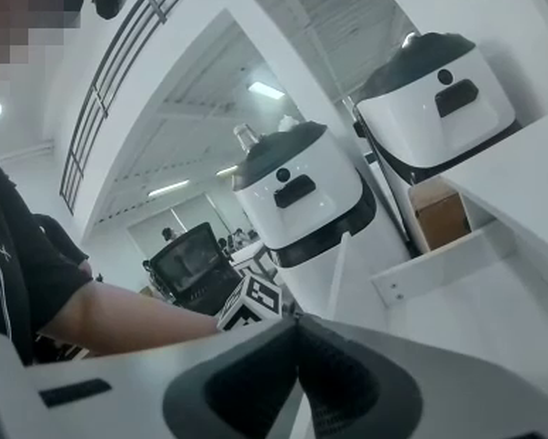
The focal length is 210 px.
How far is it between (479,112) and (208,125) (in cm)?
379.0

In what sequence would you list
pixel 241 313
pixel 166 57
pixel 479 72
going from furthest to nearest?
pixel 166 57
pixel 479 72
pixel 241 313

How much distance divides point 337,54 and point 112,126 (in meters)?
3.838

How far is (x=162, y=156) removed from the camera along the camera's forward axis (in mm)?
3616

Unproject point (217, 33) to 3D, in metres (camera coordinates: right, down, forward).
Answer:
(-0.531, -1.596, 1.488)

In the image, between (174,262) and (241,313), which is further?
(174,262)

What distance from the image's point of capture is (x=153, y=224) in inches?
215.33

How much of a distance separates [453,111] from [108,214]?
5843 mm

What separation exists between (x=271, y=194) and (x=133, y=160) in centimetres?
333.1

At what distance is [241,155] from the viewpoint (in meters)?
5.332

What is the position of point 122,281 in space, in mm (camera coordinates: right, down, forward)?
(-3449, 1386, 4325)

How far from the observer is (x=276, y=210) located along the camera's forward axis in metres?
0.829

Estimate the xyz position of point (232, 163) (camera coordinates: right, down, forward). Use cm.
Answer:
(-107.6, -144.0, 543.9)

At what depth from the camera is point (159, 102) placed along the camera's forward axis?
6.446ft

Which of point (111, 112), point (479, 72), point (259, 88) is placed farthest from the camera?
point (259, 88)

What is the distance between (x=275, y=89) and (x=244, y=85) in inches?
19.82

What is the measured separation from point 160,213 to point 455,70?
6.409m

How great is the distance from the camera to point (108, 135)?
7.301 feet

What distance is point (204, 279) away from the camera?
4.722 feet

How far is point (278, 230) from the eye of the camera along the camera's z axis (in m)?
0.848

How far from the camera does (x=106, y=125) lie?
2178 mm

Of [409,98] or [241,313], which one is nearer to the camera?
[241,313]

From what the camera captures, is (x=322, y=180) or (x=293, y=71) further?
(x=293, y=71)
